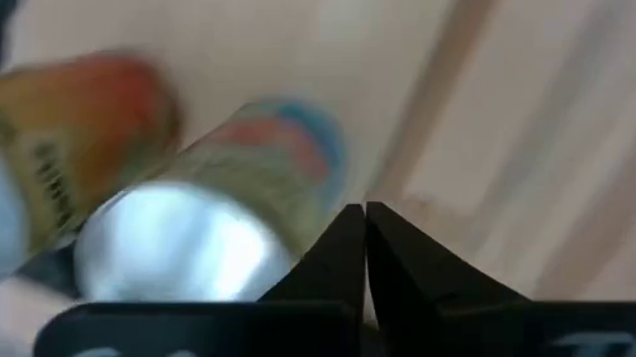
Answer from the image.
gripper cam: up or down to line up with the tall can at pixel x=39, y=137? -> Up
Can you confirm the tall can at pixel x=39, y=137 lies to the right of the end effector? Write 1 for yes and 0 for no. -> 0
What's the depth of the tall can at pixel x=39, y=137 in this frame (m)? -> 0.135 meters
